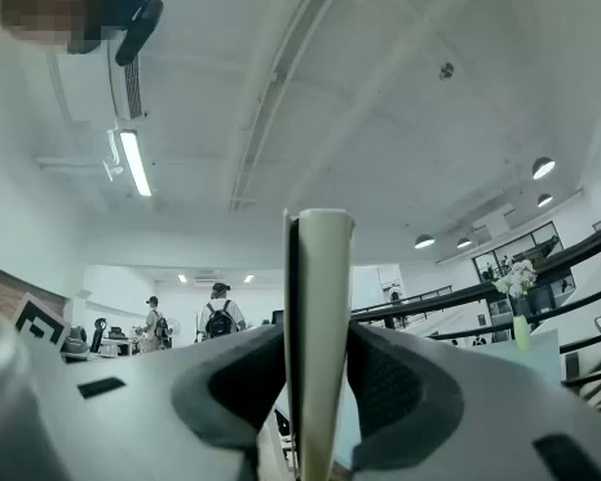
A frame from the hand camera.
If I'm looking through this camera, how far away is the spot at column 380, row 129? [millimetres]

2634 millimetres.

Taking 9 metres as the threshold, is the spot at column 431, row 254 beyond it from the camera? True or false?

False.

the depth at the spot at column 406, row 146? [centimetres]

289.4 centimetres.

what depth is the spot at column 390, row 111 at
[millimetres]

2333 millimetres.

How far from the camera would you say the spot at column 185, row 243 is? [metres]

3.402 metres.

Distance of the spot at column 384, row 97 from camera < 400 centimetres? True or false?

True.

